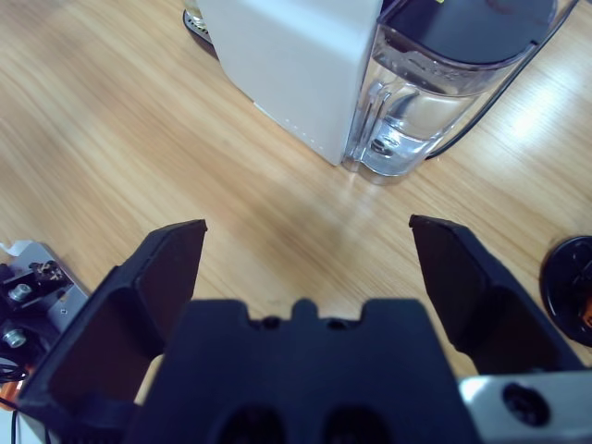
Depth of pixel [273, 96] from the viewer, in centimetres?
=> 27.2 cm, roughly.
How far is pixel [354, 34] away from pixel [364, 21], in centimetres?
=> Around 1.0 cm.
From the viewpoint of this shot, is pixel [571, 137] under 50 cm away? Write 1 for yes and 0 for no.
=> 1
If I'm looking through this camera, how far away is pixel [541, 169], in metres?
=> Maybe 0.294 m.
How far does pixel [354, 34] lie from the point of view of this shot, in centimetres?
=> Depth: 15.1 cm.
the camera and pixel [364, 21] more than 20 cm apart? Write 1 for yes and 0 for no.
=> 0
